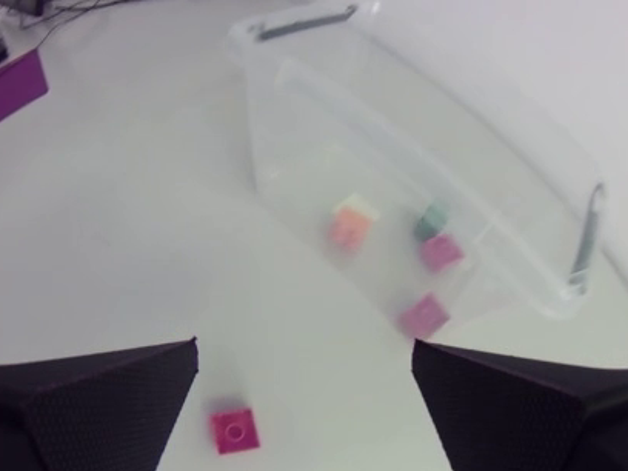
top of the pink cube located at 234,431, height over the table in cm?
3 centimeters
